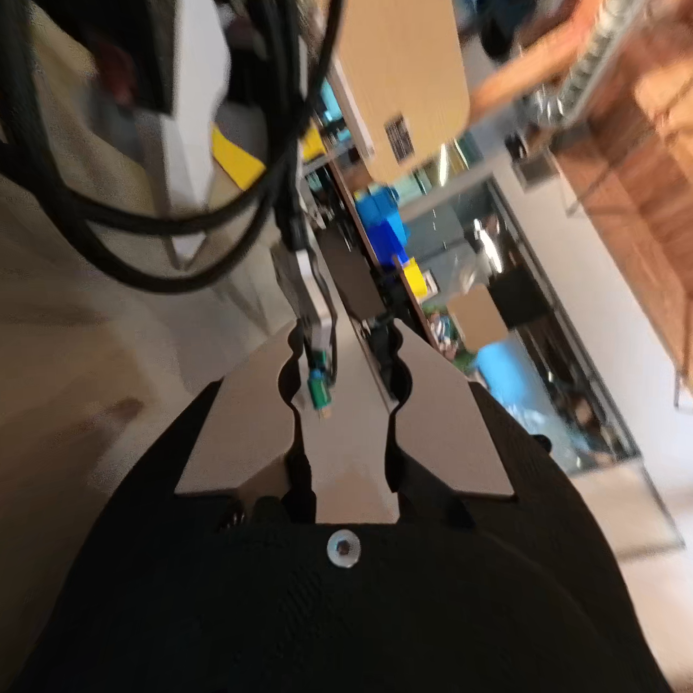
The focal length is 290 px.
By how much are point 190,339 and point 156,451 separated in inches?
4.13

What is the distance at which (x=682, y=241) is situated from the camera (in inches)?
112.66

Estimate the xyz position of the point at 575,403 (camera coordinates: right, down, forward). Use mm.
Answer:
(2730, 677, 3461)

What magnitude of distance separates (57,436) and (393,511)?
346 mm

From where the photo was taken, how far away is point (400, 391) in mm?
105

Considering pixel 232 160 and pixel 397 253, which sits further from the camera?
pixel 397 253

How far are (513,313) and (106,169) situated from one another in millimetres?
1752

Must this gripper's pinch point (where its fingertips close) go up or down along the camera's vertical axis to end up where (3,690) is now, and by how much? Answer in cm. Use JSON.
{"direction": "down", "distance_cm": 9.1}

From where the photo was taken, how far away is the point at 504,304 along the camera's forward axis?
5.241ft

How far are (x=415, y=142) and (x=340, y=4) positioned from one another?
52.2 centimetres

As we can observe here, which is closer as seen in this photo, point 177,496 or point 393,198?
point 177,496

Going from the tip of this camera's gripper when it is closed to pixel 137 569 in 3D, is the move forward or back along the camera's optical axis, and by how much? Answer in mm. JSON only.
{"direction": "back", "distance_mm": 102}

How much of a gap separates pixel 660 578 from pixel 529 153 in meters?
5.01

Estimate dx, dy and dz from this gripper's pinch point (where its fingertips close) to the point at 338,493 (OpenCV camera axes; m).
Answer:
(-0.007, 0.138, 0.092)

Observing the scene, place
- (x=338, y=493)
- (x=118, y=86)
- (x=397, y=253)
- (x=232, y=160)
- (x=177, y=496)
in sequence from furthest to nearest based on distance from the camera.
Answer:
(x=397, y=253), (x=232, y=160), (x=338, y=493), (x=118, y=86), (x=177, y=496)

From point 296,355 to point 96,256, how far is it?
73mm

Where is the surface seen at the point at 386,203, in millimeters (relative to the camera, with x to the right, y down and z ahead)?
(296, -1061, 2155)

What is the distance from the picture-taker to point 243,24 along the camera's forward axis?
0.14 meters

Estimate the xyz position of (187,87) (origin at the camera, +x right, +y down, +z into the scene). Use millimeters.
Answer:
(-56, -92, 103)

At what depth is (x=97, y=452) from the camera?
3.96 inches

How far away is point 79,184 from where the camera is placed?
0.453 feet

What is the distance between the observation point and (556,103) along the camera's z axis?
249.8 centimetres

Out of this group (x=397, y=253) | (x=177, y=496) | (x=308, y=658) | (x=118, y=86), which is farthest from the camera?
(x=397, y=253)

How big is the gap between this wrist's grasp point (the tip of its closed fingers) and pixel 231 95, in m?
0.15

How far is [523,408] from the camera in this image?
11.848 ft

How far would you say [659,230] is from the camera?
303.3cm

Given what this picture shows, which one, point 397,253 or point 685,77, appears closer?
point 397,253
